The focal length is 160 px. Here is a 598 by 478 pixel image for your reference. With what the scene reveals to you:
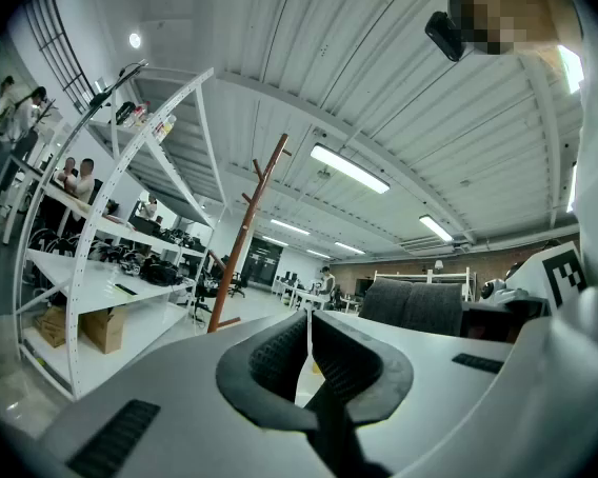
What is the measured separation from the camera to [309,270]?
506.1cm

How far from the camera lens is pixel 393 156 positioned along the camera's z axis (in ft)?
5.902

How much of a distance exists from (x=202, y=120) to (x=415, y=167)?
2.564m

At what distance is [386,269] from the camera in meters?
4.568

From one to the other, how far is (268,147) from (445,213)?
3.400m

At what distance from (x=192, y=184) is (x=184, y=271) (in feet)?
5.138

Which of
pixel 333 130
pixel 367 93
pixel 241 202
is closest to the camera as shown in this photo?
pixel 367 93

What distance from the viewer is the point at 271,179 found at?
3285 millimetres

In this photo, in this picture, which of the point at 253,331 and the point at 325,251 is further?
the point at 325,251

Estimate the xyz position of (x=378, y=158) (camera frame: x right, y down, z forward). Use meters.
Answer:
(1.008, -1.034, 1.759)

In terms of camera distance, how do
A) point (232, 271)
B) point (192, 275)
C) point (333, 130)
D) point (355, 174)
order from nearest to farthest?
1. point (232, 271)
2. point (333, 130)
3. point (355, 174)
4. point (192, 275)

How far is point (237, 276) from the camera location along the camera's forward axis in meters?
4.912

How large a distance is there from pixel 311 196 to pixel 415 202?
85.53 inches

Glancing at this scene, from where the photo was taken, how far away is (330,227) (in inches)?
189.93

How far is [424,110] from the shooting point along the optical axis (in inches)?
42.74

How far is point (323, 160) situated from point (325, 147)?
0.586 feet

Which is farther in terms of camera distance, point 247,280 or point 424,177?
point 247,280

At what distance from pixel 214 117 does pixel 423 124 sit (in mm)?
2830

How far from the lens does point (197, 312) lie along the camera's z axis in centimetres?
233.1

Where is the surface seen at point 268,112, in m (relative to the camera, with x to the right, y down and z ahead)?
(-0.409, -1.647, 1.726)

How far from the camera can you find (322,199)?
3497 mm

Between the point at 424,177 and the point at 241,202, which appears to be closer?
the point at 424,177

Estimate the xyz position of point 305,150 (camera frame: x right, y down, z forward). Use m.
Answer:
(0.095, -1.371, 2.250)
